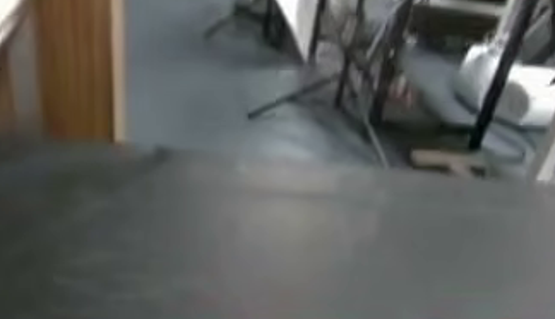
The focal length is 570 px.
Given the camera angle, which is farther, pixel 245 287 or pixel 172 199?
pixel 172 199

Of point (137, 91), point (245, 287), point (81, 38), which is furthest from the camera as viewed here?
point (137, 91)

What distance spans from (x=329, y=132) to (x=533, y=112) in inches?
41.03

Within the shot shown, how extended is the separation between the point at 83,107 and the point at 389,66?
4.779ft

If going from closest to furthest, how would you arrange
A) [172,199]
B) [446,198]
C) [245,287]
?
[245,287] → [172,199] → [446,198]

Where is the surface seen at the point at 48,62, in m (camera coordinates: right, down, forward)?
(-0.394, -0.164, 0.990)

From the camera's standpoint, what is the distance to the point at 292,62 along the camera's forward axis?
3037mm

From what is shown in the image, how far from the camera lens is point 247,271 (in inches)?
13.15

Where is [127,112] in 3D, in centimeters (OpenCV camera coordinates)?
(-59.9, -18.2, 228.3)

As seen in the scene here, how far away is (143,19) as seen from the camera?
3.280m

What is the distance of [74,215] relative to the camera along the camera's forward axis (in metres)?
0.354

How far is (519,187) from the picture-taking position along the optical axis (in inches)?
19.22

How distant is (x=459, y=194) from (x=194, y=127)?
1.859m

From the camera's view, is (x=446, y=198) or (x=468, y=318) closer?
(x=468, y=318)

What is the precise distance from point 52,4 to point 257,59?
207.6 cm

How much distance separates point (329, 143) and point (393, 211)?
188.8cm

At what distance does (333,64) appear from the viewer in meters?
3.149

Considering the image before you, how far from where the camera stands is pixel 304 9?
3142mm

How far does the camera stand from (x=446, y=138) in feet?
8.221

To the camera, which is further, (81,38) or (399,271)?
(81,38)

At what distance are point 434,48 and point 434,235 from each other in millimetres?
3544

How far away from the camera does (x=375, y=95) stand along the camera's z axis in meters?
2.248

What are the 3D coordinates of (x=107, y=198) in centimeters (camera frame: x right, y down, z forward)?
(-11.4, 2.6, 37.5)
